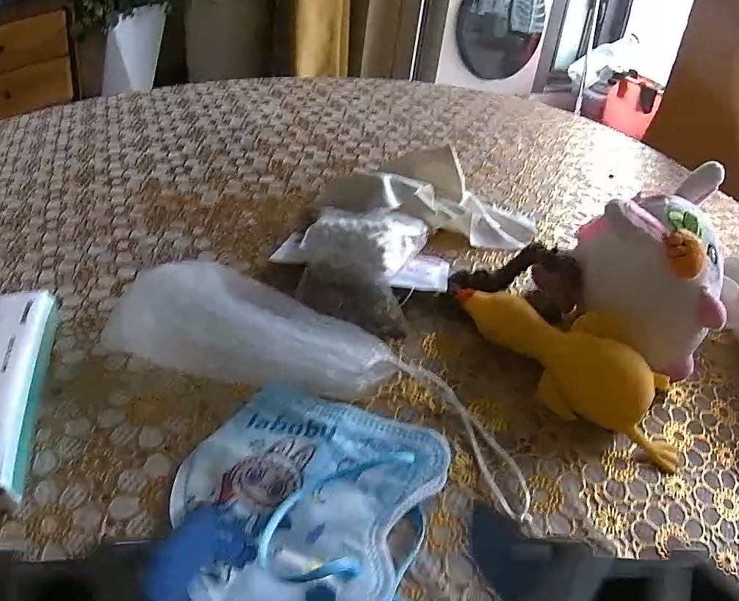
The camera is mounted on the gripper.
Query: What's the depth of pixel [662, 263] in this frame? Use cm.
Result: ~23 centimeters
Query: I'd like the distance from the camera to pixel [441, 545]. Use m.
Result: ~0.18 meters
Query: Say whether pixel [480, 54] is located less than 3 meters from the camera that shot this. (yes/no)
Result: yes
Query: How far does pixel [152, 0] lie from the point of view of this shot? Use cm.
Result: ~136 centimeters
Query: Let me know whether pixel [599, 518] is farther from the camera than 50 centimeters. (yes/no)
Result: no
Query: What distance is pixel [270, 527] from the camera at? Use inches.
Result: ~7 inches
